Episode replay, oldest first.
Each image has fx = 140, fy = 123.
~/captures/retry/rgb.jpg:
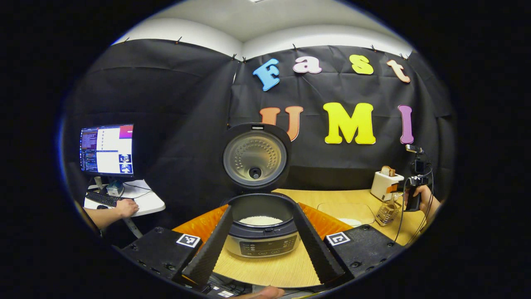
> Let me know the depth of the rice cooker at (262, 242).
About 18.8 cm.
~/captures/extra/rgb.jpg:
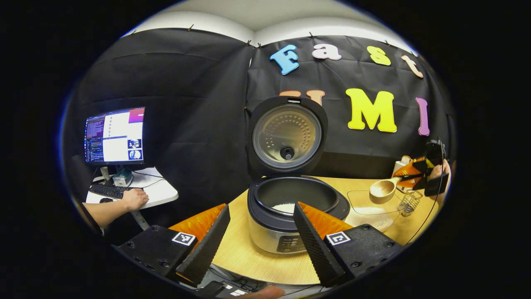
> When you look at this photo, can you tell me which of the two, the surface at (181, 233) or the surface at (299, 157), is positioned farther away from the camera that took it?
The surface at (299, 157).
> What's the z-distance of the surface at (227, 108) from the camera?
About 87.5 cm.
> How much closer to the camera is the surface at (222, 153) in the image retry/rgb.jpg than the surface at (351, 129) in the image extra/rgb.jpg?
26.5 cm.
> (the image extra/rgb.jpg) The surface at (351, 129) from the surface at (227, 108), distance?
About 83.3 cm.
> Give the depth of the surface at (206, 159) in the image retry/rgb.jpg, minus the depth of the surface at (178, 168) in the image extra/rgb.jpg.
21.0 cm.
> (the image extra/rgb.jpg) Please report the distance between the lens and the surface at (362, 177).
About 65.3 cm.
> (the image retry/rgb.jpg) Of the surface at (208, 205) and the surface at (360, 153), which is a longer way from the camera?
The surface at (208, 205).
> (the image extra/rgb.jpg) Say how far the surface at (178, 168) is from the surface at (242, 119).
About 61.0 cm.
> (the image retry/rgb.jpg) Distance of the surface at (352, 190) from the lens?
About 68.1 cm.
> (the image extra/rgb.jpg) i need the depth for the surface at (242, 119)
About 97.6 cm.
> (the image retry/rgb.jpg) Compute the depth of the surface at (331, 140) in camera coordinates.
About 71.7 cm.
